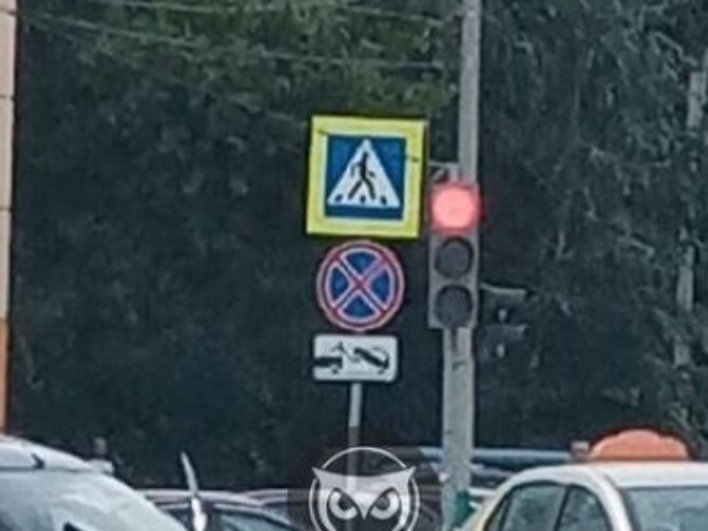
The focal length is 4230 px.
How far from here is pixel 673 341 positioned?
50.7 m

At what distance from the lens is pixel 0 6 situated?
4374cm

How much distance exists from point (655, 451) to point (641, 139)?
61.4ft

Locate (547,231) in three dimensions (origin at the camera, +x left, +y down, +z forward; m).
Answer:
(-2.29, -0.40, 50.00)

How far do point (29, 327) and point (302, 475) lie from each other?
11.9 ft

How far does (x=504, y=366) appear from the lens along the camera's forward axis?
167 feet

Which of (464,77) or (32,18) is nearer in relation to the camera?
(464,77)

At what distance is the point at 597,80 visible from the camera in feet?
162

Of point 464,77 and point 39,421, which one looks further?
point 39,421

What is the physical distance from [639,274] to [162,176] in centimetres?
620

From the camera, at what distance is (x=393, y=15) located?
4735cm

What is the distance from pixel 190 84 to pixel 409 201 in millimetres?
13729

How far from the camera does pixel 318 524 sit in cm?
3467

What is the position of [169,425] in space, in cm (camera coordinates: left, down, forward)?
(212, 184, 4865)

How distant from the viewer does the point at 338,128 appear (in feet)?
109

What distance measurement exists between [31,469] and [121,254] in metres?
24.9

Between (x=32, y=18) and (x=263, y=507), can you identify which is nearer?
(x=263, y=507)

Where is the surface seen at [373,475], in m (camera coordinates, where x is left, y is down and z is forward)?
(-0.16, 1.77, 35.64)

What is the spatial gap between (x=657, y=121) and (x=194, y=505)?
2041 centimetres

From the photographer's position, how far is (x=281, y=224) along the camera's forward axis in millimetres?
47720

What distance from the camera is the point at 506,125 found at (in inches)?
1943
